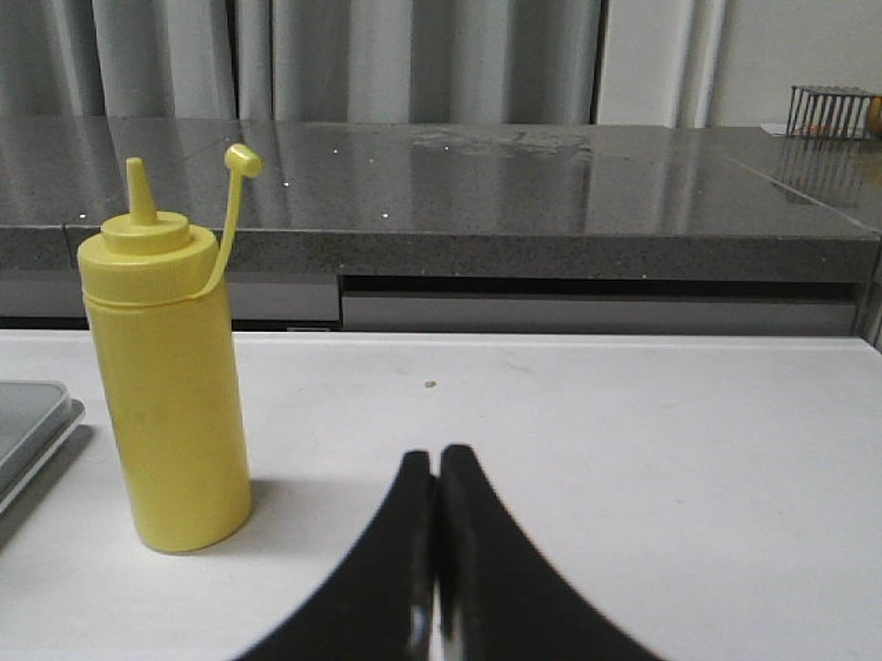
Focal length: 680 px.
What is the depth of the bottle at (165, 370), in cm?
35.5
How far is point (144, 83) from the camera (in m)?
1.146
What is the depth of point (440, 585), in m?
0.094
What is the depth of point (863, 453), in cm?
45.3
